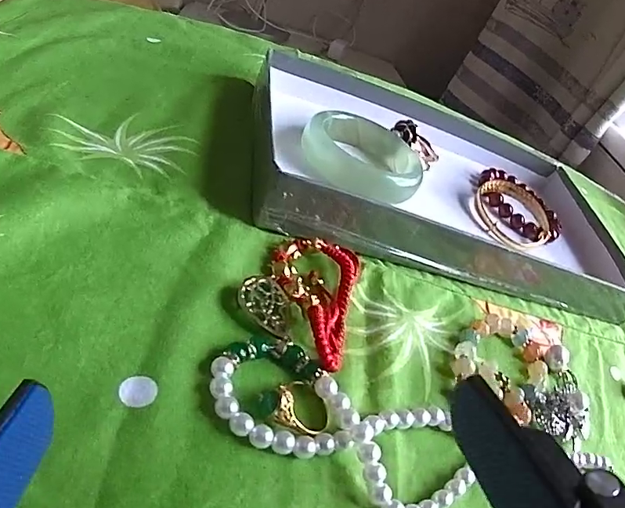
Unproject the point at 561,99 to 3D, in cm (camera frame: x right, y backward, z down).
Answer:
(47.5, -78.9, -28.4)

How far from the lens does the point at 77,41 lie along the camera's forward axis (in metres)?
0.294

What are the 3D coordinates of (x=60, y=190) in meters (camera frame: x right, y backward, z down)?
(-0.107, -0.185, -0.027)

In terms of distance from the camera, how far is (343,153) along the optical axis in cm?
25.9

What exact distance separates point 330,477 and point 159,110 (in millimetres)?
218

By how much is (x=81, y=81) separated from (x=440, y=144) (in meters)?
0.277

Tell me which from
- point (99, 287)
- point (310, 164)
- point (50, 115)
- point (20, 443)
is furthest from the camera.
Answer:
point (310, 164)

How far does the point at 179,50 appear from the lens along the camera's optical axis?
337mm

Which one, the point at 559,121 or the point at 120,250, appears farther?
the point at 559,121

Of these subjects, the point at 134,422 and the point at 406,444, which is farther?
the point at 406,444

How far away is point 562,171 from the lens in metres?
0.403

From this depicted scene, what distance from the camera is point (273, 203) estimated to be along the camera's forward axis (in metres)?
0.210

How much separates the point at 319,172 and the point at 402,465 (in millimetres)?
165

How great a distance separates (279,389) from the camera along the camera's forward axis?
153 millimetres

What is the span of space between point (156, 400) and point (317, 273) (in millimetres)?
92

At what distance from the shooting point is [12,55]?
0.829ft

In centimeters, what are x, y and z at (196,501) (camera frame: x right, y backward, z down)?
(-3.2, -12.3, 7.1)

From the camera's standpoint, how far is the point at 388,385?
0.600 ft

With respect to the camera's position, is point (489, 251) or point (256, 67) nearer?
point (489, 251)

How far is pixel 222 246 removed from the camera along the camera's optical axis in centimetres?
20.3

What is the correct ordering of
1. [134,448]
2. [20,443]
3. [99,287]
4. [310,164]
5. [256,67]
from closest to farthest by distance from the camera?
[20,443] → [134,448] → [99,287] → [310,164] → [256,67]

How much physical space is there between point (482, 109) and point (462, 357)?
2.511ft

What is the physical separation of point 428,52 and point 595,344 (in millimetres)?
1004
